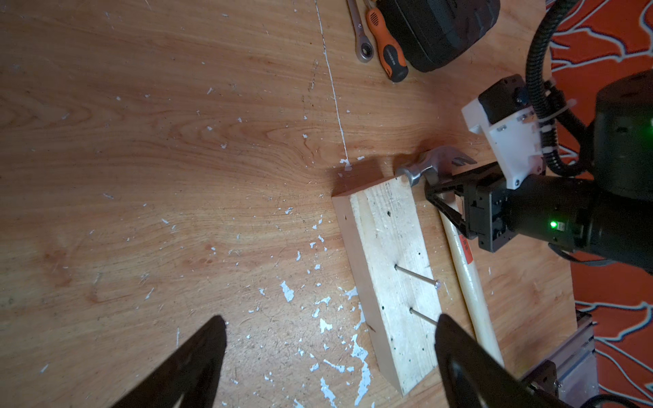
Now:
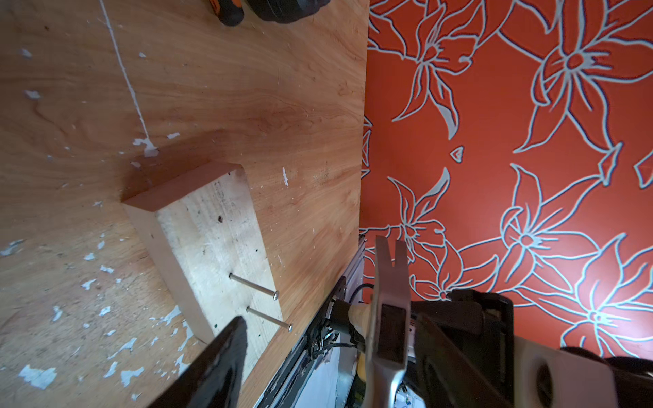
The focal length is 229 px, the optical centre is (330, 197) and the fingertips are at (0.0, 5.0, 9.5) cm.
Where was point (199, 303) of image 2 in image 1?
[371, 278]
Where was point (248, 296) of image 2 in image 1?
[411, 296]
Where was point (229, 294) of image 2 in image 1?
[394, 284]
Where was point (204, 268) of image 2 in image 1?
[376, 249]
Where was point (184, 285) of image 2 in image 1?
[362, 258]
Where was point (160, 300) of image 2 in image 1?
[345, 276]
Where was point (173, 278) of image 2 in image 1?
[355, 255]
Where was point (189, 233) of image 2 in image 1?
[367, 217]
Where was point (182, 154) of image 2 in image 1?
[365, 171]
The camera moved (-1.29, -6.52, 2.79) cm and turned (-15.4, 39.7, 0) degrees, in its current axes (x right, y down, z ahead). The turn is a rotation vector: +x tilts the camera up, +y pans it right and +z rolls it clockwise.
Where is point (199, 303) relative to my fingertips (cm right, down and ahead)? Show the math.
Match in image 1: (371, 278)
Lens distortion: small
Without the rotation = (371, 278) rotated by (15.4, -39.7, 0) degrees = (202, 217)
Parallax in y = 217 - 303 = -86 px
Pixels from centre = 217 - 197 = 20 px
Depth = (focal length * move down - pixels from centre * move ahead) / parallax = (229 * (-6.52) - 20 * 2.79) / (-86) = (-1493.08 - 55.8) / (-86) = -1548.88 / (-86) = 18.0 cm
Right of the camera ≈ -10.3 cm
Down from the camera ≈ 7.8 cm
Offset = (right, down, depth) - fingertips = (-10.3, 7.8, 18.0) - (0.0, 5.0, 9.5) = (-10.3, 2.8, 8.5) cm
Between the fingers? no
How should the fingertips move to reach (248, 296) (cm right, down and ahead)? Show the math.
Match in image 1: (411, 296)
Lens distortion: small
Without the rotation = (411, 296) rotated by (15.4, -39.7, 0) degrees = (245, 227)
Parallax in y = 227 - 296 = -69 px
Pixels from centre = 227 - 197 = 30 px
Depth = (focal length * move down - pixels from centre * move ahead) / parallax = (229 * (-6.52) - 30 * 2.79) / (-69) = (-1493.08 - 83.7) / (-69) = -1576.78 / (-69) = 22.9 cm
Right of the camera ≈ -8.2 cm
Down from the camera ≈ 9.3 cm
Offset = (right, down, depth) - fingertips = (-8.2, 9.3, 22.9) - (0.0, 5.0, 9.5) = (-8.2, 4.3, 13.4) cm
Between the fingers? no
